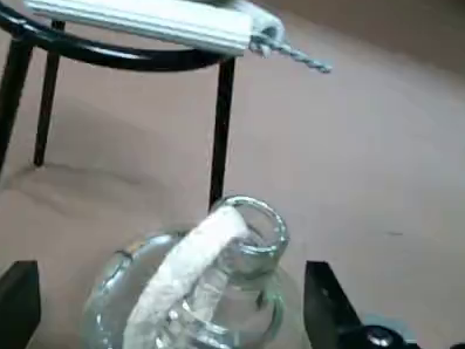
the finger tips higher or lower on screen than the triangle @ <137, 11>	lower
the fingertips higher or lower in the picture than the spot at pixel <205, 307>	higher
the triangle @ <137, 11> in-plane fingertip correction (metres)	left 0.006, up 0.082
